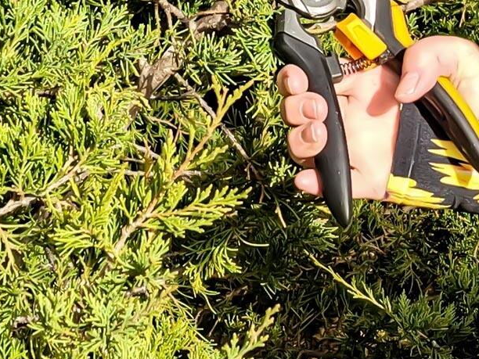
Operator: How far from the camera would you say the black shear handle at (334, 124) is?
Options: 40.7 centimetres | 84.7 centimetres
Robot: 84.7 centimetres
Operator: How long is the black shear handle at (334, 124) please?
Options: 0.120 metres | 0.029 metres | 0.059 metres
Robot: 0.120 metres
